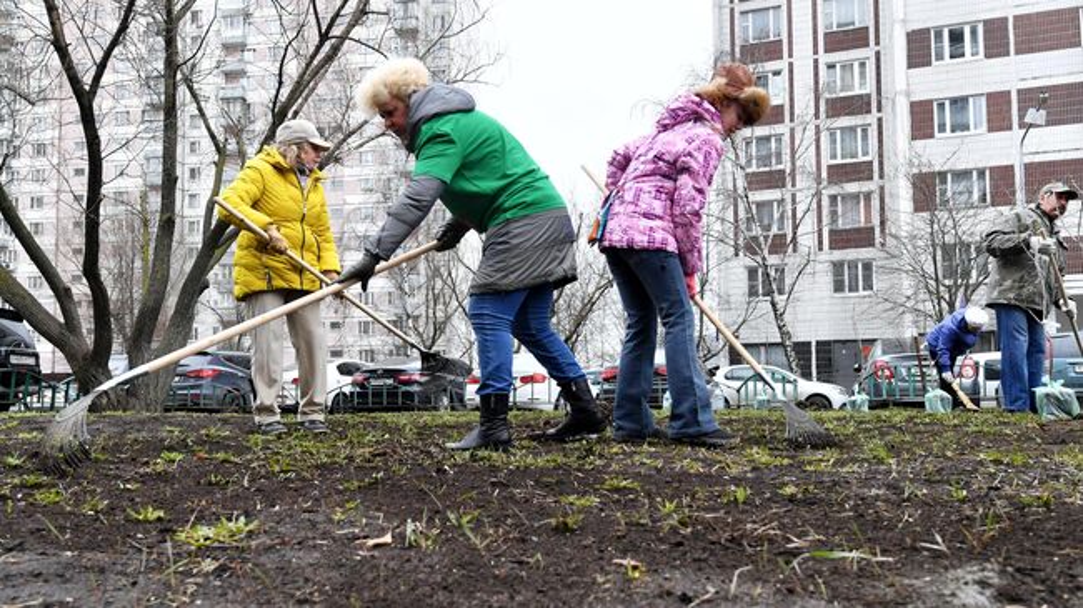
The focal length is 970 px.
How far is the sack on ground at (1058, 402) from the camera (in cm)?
681.2
